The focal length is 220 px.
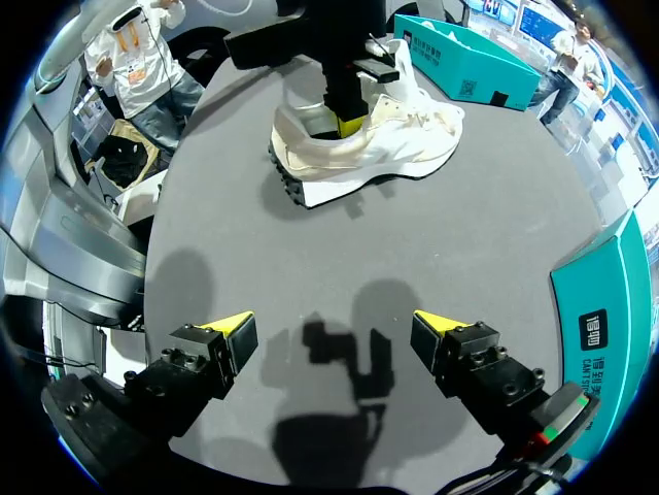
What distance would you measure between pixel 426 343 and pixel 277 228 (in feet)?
0.714

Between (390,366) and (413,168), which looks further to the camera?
(413,168)

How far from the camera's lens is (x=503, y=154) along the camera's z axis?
0.295m

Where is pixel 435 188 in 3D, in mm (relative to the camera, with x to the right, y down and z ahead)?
(137, -67, 270)

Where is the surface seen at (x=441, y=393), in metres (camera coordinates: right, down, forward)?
(0.115, 0.168, 0.170)

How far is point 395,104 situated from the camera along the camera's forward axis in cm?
19.2

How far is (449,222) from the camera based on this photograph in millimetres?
249

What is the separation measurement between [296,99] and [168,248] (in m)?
0.363

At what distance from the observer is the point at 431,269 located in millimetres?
228

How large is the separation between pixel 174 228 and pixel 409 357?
36.4cm

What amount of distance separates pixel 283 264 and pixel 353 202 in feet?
0.370

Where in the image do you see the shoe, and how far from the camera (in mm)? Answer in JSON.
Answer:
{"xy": [382, 150], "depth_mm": 222}

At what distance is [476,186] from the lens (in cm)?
26.9

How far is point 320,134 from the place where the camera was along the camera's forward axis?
9.94 inches

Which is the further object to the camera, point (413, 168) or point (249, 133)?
point (249, 133)

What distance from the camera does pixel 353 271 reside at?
0.767ft

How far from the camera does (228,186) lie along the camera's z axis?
0.971ft

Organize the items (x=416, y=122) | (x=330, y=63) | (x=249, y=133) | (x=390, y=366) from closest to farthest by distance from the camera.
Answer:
(x=330, y=63)
(x=390, y=366)
(x=416, y=122)
(x=249, y=133)
